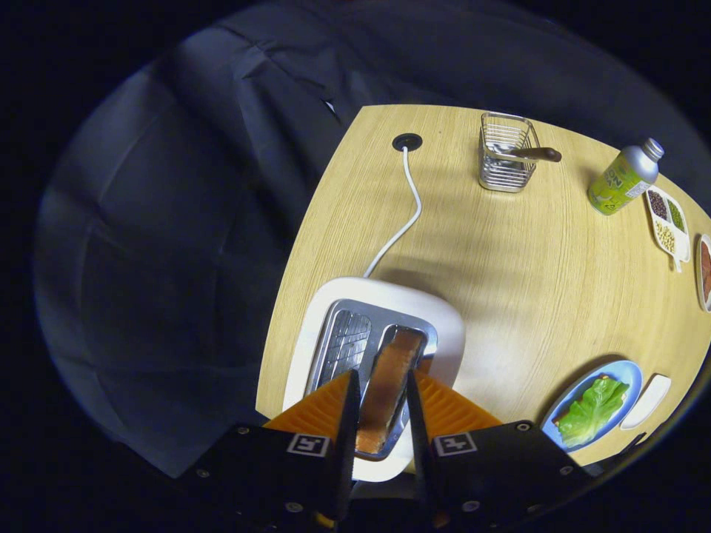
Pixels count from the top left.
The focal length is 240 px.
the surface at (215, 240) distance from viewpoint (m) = 0.56
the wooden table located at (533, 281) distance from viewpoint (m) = 0.26
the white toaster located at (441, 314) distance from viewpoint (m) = 0.15
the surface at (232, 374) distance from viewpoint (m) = 0.58
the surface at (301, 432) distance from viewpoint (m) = 0.07
